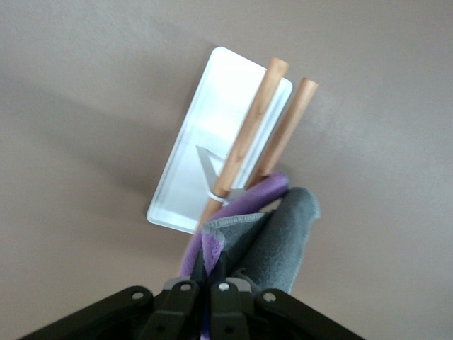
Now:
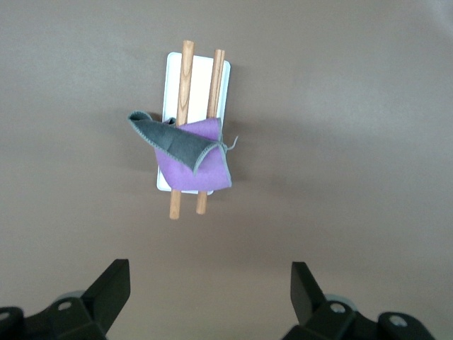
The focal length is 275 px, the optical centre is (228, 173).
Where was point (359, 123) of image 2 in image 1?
[403, 192]
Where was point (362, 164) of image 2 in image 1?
[388, 235]
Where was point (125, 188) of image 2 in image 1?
[102, 210]
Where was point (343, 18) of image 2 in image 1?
[438, 68]
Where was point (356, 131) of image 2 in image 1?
[396, 199]
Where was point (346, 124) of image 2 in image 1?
[390, 190]
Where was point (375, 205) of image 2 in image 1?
[382, 277]
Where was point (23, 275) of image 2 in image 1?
out of view
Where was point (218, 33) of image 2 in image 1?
[289, 39]
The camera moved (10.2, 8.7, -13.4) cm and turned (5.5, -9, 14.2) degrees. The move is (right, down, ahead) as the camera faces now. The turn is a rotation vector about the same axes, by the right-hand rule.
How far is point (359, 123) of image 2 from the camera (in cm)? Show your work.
In image 1: (403, 192)
Lens distortion: small
With the camera's turn undone = (403, 192) rotated by (-5.5, 9, -14.2) degrees = (474, 167)
Disparity in x = 474 - 359 = 115 px
Pixels from centre = 474 - 228 = 246 px
Depth = (focal length * move right - pixels from centre * move ahead) / disparity = (275 * 10.2 - 246 * (-13.4)) / 115 = (2805 - (-3296.4)) / 115 = 6101.4 / 115 = 53.1 cm
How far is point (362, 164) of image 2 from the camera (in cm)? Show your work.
In image 1: (388, 235)
Lens distortion: small
With the camera's turn undone = (388, 235) rotated by (-5.5, 9, -14.2) degrees = (472, 219)
Disparity in x = 472 - 362 = 110 px
Pixels from centre = 472 - 228 = 244 px
Depth = (focal length * move right - pixels from centre * move ahead) / disparity = (275 * 10.2 - 244 * (-13.4)) / 110 = (2805 - (-3269.6)) / 110 = 6074.6 / 110 = 55.2 cm
